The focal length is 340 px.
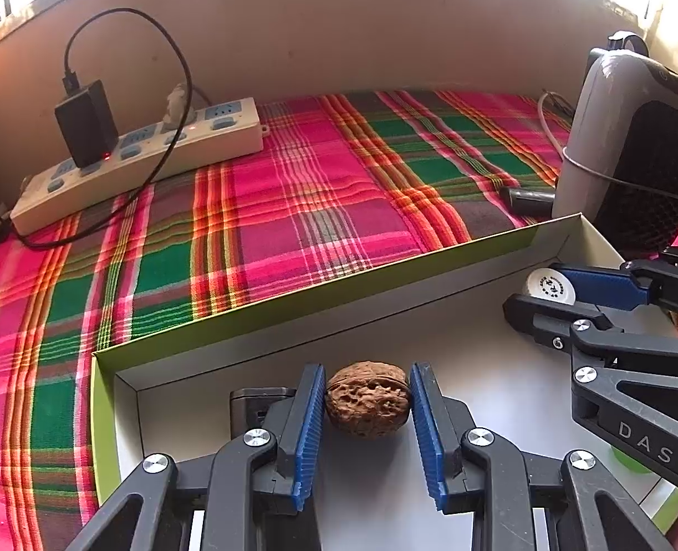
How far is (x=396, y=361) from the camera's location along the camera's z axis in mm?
139

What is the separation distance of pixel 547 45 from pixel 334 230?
17.67 inches

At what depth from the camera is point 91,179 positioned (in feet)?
0.713

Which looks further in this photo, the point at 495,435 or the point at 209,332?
the point at 209,332

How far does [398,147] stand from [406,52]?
0.565 feet

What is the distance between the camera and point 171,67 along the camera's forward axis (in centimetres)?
27.5

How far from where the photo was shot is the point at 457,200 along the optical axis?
213 mm

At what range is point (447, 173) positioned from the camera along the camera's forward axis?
0.783ft

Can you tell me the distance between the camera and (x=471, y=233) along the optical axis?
0.192 meters

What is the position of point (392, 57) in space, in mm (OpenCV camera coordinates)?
(56, -254, 335)

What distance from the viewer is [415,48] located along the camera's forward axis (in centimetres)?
33.0

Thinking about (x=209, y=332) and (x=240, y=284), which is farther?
(x=240, y=284)

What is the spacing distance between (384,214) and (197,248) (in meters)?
0.114

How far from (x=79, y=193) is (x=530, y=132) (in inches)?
17.33

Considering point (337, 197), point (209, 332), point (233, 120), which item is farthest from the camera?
point (233, 120)

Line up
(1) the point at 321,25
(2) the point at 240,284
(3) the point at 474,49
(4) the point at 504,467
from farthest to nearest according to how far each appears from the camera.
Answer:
(3) the point at 474,49 → (1) the point at 321,25 → (2) the point at 240,284 → (4) the point at 504,467

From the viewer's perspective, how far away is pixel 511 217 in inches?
8.07

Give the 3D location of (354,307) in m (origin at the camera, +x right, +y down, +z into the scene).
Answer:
(0.006, 0.013, 0.138)

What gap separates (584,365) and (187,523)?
125 millimetres

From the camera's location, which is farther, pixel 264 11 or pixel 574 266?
pixel 264 11

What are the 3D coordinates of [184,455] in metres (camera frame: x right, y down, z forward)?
(-0.063, 0.070, 0.112)

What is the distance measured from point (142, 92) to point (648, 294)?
437 millimetres

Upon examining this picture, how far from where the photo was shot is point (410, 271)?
0.440 feet
